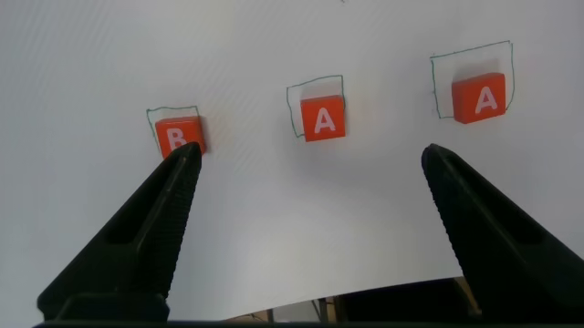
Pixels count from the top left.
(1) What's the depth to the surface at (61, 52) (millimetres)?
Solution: 212 millimetres.
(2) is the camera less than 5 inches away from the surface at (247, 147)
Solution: No.
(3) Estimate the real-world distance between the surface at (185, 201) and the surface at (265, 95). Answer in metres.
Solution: 0.133 metres.
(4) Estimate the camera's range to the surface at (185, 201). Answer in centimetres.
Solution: 10.7 centimetres.
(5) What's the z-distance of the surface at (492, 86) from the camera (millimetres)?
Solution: 202 millimetres.
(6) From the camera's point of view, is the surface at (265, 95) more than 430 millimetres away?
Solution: No.
